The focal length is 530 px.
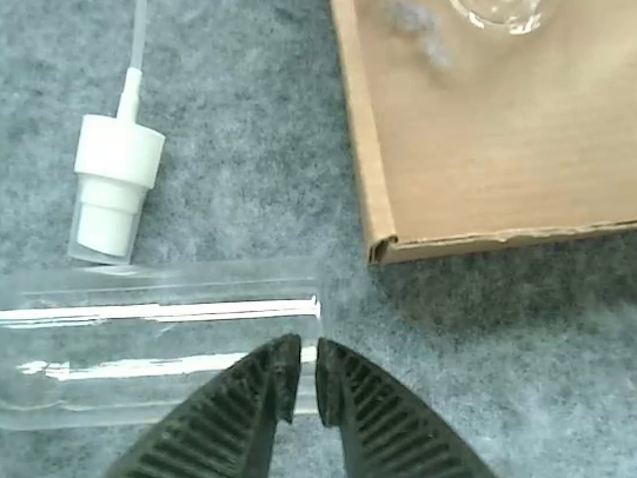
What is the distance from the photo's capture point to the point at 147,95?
175 mm

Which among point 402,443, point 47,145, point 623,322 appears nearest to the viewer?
point 402,443

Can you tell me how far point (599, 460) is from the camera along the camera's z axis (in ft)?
0.493

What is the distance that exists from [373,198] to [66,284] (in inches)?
4.08

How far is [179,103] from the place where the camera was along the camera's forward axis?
6.84 inches

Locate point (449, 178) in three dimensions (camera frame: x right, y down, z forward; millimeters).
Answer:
(40, -19, 162)

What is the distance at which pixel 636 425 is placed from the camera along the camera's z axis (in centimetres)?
15.1

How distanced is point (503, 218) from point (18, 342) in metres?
0.146

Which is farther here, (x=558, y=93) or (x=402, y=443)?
(x=558, y=93)

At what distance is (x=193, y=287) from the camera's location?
165mm

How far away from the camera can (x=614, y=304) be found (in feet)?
0.511

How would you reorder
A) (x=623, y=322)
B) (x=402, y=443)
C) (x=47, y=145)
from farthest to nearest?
(x=47, y=145)
(x=623, y=322)
(x=402, y=443)

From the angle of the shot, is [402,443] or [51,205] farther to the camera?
[51,205]

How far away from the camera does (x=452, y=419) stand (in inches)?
6.10

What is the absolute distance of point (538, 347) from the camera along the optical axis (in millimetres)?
156

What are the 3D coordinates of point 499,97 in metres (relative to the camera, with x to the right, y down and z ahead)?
(0.057, -0.044, 0.164)

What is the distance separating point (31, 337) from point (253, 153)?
0.084 meters

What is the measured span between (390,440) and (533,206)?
96mm

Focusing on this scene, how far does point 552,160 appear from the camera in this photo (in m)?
0.161

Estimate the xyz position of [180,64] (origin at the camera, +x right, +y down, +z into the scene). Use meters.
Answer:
(-0.044, -0.056, 0.175)

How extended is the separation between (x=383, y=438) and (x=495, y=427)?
0.074 m

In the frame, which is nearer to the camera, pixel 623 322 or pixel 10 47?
pixel 623 322

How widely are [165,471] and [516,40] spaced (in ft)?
0.506
